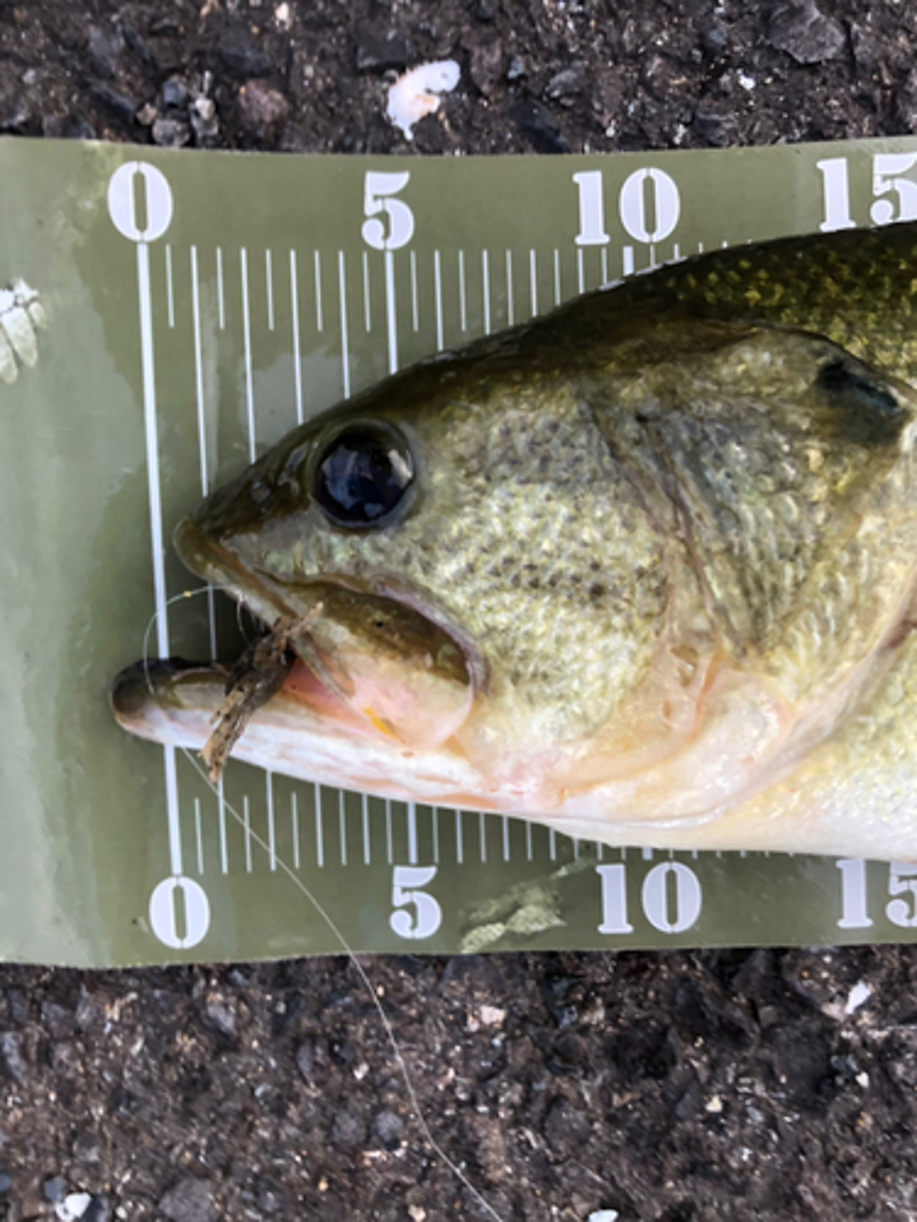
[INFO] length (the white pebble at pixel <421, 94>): 18 millimeters.
